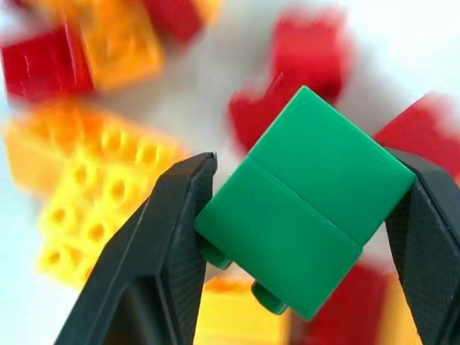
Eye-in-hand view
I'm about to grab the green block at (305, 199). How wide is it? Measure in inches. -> 1.3 in
